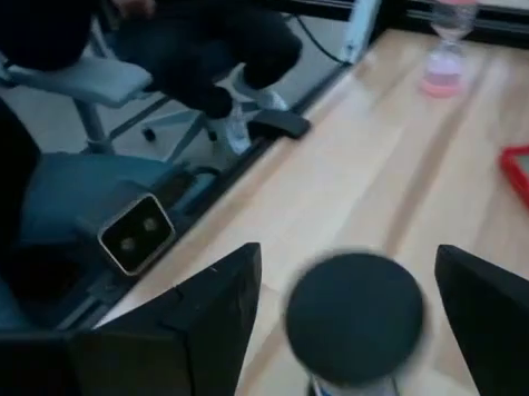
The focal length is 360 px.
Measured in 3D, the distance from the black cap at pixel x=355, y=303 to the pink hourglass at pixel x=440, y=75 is 313 mm.
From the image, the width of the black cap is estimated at 45 mm.
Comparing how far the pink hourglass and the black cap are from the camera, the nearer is the black cap.
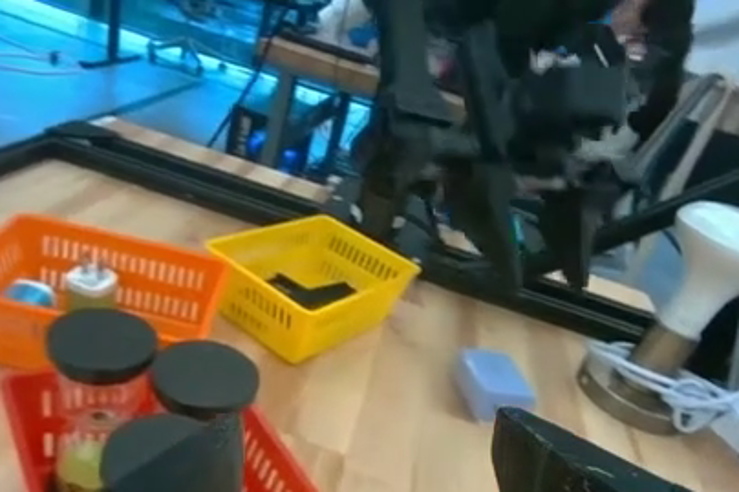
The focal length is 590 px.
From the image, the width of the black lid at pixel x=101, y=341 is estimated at 43 mm.
